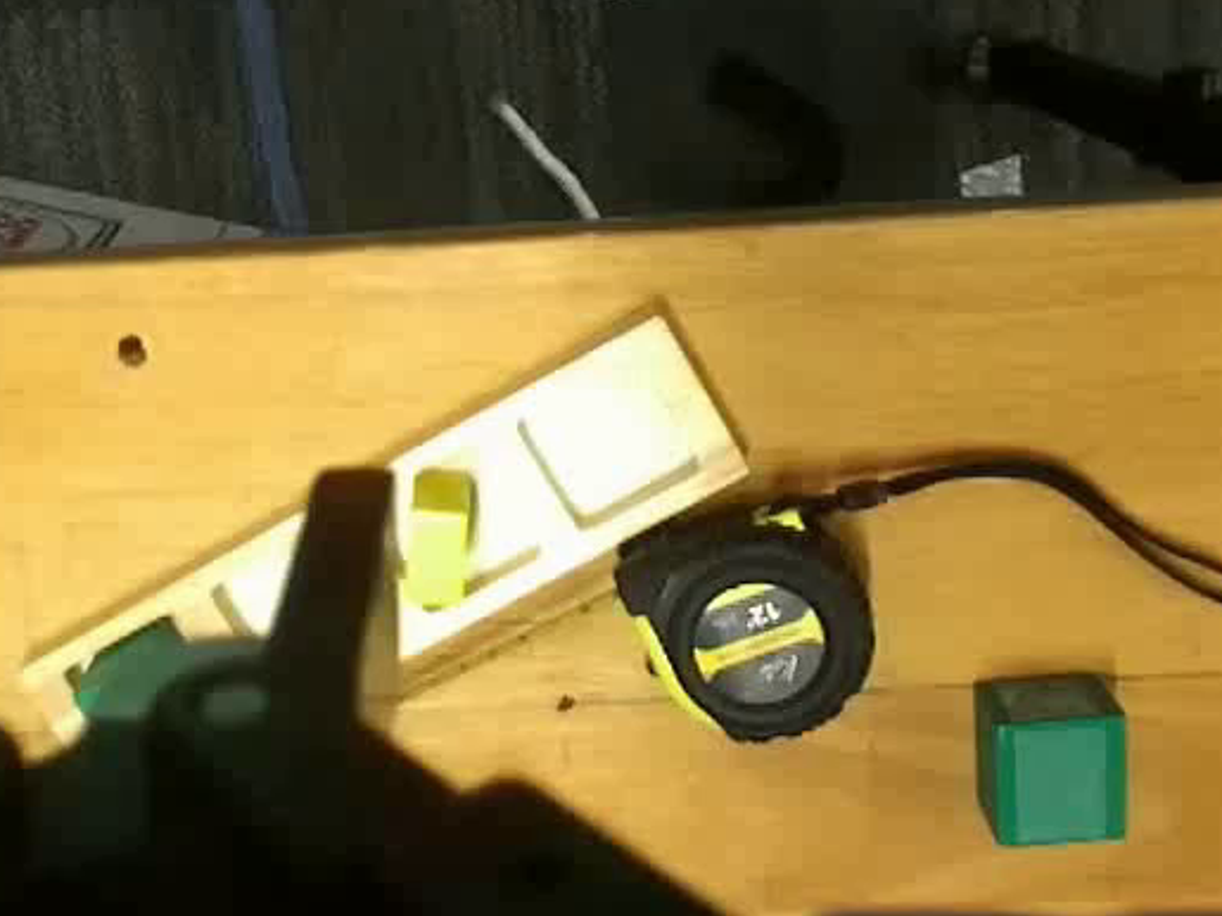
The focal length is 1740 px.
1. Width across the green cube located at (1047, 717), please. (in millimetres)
I'd put it at 40 mm.
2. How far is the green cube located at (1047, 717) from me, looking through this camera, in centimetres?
About 48.6 cm from the camera.
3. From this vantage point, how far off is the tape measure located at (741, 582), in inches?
18.4 in or so.
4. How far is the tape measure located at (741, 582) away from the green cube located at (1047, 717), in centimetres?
Straight line: 9.8 cm.
